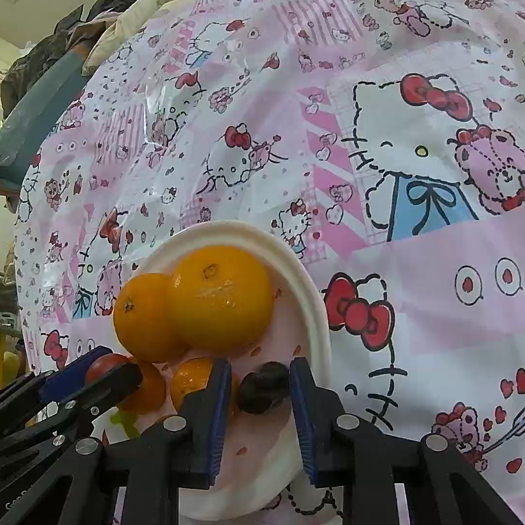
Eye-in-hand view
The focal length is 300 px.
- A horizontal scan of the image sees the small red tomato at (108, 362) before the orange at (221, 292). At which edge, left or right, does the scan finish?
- Right.
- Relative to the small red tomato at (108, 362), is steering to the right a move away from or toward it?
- Away from.
